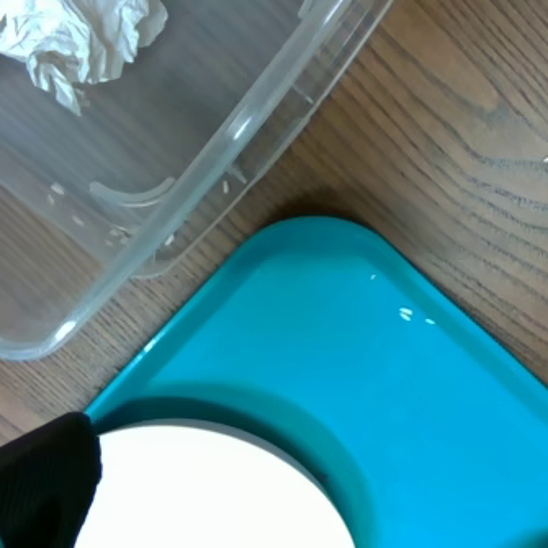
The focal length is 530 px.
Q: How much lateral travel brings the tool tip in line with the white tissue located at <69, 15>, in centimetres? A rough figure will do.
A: left 10 cm
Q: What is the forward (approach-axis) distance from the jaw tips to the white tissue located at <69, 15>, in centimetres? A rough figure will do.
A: 14 cm
